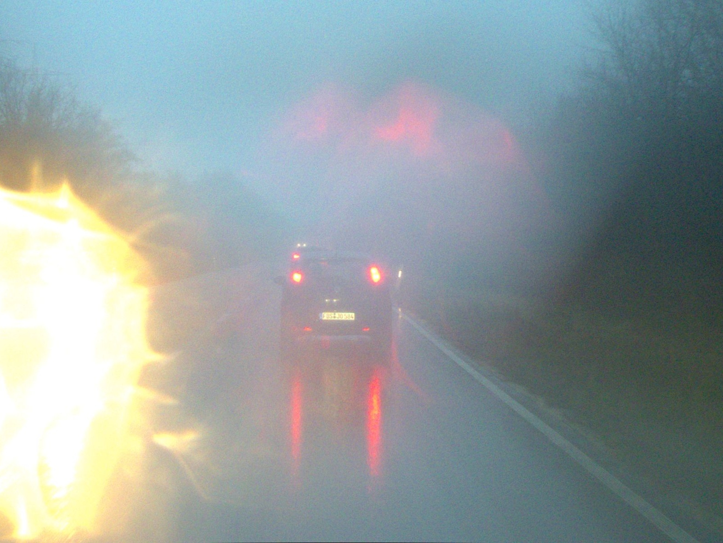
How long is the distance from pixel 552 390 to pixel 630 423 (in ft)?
10.5

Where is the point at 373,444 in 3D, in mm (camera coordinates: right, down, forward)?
(178, 2431, 21922)

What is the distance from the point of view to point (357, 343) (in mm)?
21996

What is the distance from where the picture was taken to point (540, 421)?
1377 cm

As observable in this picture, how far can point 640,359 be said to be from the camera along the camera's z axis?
66.8 ft

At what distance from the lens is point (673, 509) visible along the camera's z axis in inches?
361

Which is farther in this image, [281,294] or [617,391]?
[281,294]

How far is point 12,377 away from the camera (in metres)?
22.4

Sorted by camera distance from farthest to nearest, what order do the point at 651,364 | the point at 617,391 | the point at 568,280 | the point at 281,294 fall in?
the point at 568,280
the point at 281,294
the point at 651,364
the point at 617,391

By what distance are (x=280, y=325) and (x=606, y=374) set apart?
6.50m

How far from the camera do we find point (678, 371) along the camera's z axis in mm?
18140

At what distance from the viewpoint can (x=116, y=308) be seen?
22.6 meters

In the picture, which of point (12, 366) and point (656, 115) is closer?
point (12, 366)

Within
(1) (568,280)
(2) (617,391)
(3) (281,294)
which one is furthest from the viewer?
(1) (568,280)

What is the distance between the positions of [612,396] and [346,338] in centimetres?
747

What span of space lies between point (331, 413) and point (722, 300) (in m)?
8.45

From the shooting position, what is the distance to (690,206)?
27.6 metres

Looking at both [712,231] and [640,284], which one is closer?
[712,231]

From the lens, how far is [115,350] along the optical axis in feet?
73.8

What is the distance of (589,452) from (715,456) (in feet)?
3.36

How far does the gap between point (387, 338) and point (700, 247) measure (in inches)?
306

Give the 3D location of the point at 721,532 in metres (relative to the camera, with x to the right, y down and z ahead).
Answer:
(2.00, 1.44, 8.64)

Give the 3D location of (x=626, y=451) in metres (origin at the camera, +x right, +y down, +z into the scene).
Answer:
(2.00, 1.35, 11.72)
